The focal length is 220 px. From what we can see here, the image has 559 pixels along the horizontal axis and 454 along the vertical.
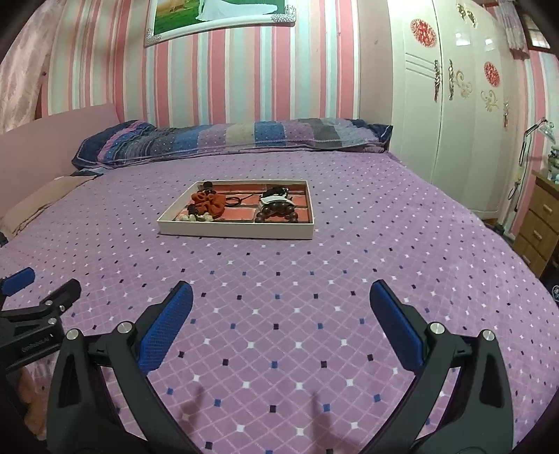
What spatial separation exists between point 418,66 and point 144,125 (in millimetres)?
2112

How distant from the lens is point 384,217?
47.1 centimetres

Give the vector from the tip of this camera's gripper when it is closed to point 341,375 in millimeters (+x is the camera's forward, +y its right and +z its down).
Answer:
(46, 63, 121)

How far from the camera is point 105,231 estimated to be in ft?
1.41

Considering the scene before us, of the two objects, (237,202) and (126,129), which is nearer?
(237,202)

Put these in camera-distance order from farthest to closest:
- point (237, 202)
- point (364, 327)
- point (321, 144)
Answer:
point (321, 144) → point (237, 202) → point (364, 327)

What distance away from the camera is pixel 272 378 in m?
0.18

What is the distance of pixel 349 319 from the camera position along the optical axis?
0.24 metres

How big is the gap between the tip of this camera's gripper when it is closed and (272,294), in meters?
0.17

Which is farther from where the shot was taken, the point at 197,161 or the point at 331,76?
the point at 331,76

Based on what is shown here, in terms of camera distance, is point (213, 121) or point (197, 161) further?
point (213, 121)

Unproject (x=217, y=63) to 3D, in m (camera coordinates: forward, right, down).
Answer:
(1.364, -0.502, -1.311)

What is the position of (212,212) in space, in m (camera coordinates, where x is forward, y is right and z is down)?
(0.471, -0.151, -0.024)

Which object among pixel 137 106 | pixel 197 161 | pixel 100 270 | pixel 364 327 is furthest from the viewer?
pixel 137 106

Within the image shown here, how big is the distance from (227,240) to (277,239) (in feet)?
0.32

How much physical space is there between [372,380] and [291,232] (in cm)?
28.9

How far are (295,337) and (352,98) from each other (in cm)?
183.8

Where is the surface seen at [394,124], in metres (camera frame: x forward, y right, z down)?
(1.061, 0.688, -0.589)

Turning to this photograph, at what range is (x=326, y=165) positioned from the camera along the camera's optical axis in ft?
2.83

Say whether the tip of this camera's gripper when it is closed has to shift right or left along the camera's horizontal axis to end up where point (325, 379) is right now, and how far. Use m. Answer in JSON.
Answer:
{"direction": "right", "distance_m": 0.046}

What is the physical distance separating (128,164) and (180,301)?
55.17 inches

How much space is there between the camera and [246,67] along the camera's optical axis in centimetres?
139.9

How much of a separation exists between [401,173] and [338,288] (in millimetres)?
758

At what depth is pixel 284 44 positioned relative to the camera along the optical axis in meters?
1.30

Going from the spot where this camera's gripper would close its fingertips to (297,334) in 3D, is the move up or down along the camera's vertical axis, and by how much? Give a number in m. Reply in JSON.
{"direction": "down", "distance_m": 0.092}

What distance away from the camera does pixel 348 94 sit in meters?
1.50

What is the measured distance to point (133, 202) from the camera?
583mm
